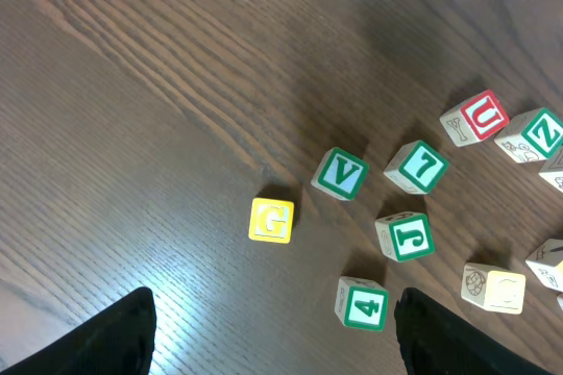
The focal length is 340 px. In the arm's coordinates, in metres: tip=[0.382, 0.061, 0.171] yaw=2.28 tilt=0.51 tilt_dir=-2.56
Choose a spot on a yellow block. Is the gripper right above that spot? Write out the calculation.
Yellow block: pixel (272, 213)
Where the gripper would land: (255, 240)
Error right in the image: about 0.012 m
Error up in the image: about 0.023 m
Image right, in the arm's axes = (cos(yaw), sin(yaw)) = (cos(2.28), sin(2.28)) = (-0.651, 0.759)
Image up, in the arm's axes = (-sin(yaw), cos(yaw)) = (-0.759, -0.651)
Move = error right * image right + error up * image up = 0.012 * (-0.651, 0.759) + 0.023 * (-0.759, -0.651) = (-0.025, -0.006) m
New position = tip + move = (0.382, 0.061) + (-0.025, -0.006) = (0.357, 0.055) m
Distance to move = sqrt((-0.025)^2 + (-0.006)^2) = 0.026 m
Lined up (within 0.02 m)? 0.026 >= 0.02, so no
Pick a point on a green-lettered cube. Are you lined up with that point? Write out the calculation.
Green-lettered cube: pixel (362, 297)
Where the gripper would land: (255, 240)
Error right in the image: about 0.078 m
Error up in the image: about -0.038 m
Image right, in the arm's axes = (cos(yaw), sin(yaw)) = (cos(2.28), sin(2.28)) = (-0.651, 0.759)
Image up, in the arm's axes = (-sin(yaw), cos(yaw)) = (-0.759, -0.651)
Move = error right * image right + error up * image up = 0.078 * (-0.651, 0.759) + (-0.038) * (-0.759, -0.651) = (-0.022, 0.084) m
New position = tip + move = (0.382, 0.061) + (-0.022, 0.084) = (0.360, 0.145) m
Distance to move = sqrt((-0.022)^2 + 0.084^2) = 0.087 m
Lined up (within 0.02 m)? 0.087 >= 0.02, so no
